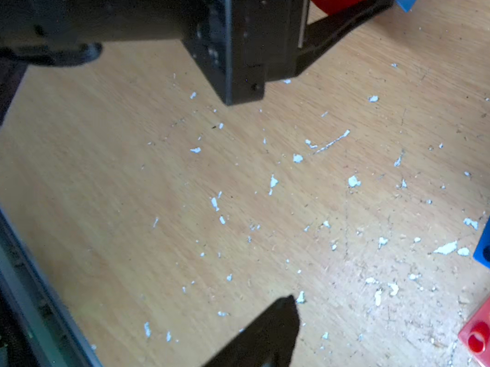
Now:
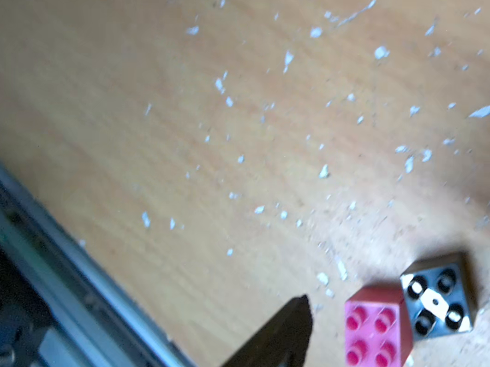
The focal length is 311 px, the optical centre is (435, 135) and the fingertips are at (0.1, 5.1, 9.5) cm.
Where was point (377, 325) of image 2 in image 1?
out of view
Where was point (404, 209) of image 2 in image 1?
[373, 344]
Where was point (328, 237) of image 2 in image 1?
[303, 366]
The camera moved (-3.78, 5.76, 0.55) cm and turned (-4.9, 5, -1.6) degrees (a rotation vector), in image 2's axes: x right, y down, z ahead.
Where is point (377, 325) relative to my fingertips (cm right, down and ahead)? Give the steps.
In image 1: out of view, so can't triangulate
Depth ≈ 15.9 cm
Right of the camera ≈ -3.0 cm
Down from the camera ≈ 9.1 cm
From the fingertips = (right, down, depth) − fingertips = (-3.0, 9.1, 15.9) − (0.1, 5.1, 9.5) = (-3.1, 4.0, 6.4) cm
If I closed now, would that point be between the fingertips? no
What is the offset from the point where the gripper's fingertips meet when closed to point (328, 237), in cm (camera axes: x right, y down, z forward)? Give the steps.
In image 1: (303, 366)
Lens distortion: small, but non-square pixels can throw off triangulation
Depth ≈ 19.4 cm
Right of the camera ≈ -6.7 cm
Down from the camera ≈ 5.9 cm
From the fingertips = (right, down, depth) − fingertips = (-6.7, 5.9, 19.4) − (0.1, 5.1, 9.5) = (-6.8, 0.8, 9.9) cm
If I closed now, would that point be between the fingertips? no
